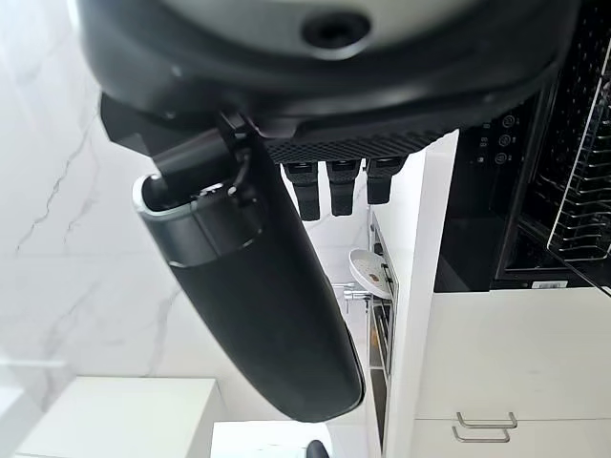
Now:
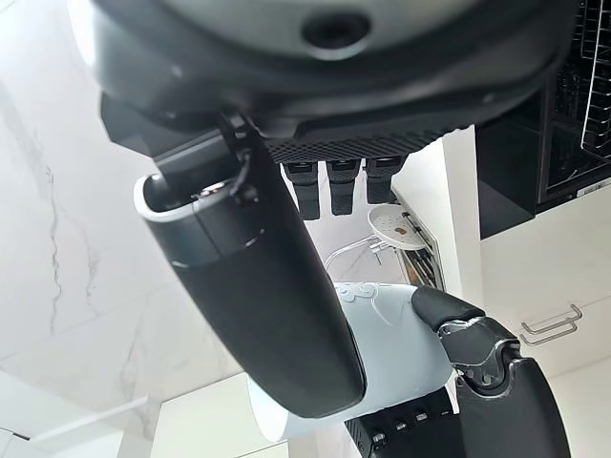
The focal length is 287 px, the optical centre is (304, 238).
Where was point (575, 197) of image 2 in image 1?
[530, 287]
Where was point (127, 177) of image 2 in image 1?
hidden
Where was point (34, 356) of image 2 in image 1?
out of view
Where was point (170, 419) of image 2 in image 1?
[75, 390]
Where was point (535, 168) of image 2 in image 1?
[496, 241]
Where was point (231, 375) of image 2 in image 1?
[158, 376]
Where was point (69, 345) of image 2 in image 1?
[23, 273]
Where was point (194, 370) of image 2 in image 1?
[124, 351]
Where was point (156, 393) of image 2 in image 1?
[75, 361]
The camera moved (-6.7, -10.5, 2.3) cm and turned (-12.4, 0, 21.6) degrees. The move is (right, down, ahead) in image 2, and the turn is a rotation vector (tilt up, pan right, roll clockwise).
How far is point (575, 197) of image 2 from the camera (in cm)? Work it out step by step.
In image 1: (530, 287)
Lens distortion: small
With the camera's turn undone = (530, 287) rotated by (12.4, 0, -21.6) degrees = (525, 138)
Shift in y = 138 - 197 = -59 px
Pixels from centre = 138 - 238 = -100 px
Depth = (focal length * move down - pixels from centre * move ahead) / shift = (287 * (-10.5) - (-100) * 2.3) / (-59) = (-3013.5 - (-230)) / (-59) = -2783.5 / (-59) = 47.2 cm
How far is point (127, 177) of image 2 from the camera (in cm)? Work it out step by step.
In image 1: hidden, so can't triangulate
Depth by eye ~ 67.1 cm
